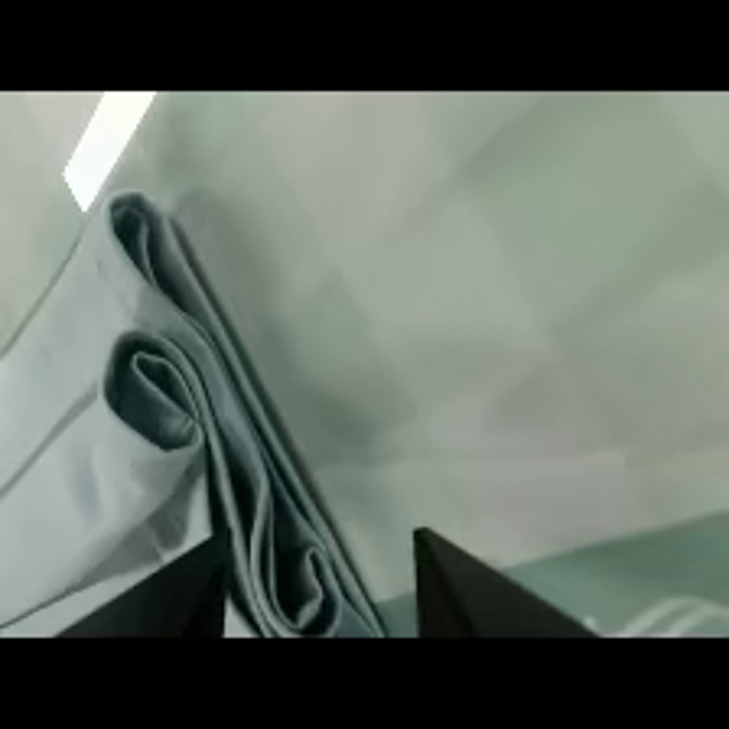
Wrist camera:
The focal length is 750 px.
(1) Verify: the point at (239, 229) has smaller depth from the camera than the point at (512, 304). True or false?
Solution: false
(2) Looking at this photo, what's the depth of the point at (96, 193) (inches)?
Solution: 9.9
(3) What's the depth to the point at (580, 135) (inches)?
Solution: 5.5
